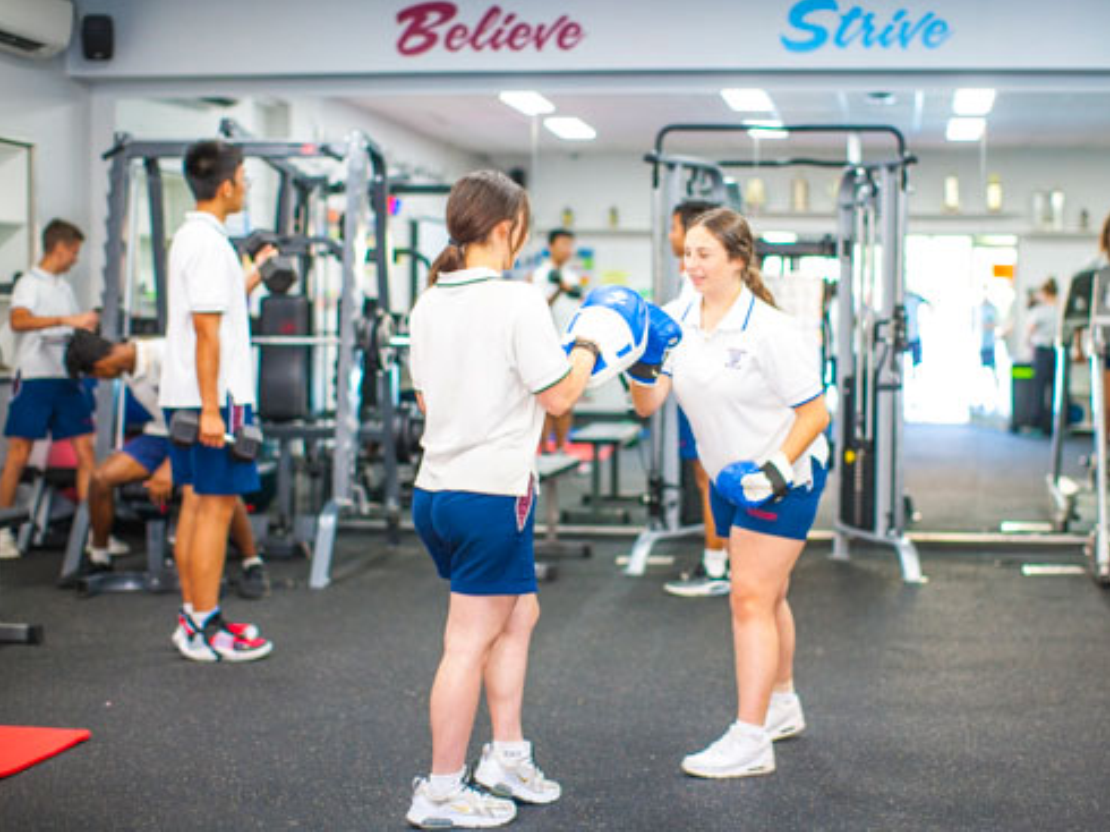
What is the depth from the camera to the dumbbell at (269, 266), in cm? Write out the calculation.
Edges: (269, 231), (269, 293)
True size across the line of sight ≈ 25.6 cm
Size in the image = 293 - 231 = 62 px
Focal length ≈ 1200 px
Depth = focal length · true size / size in the image = 1200 · 25.6 / 62 = 495.5 cm
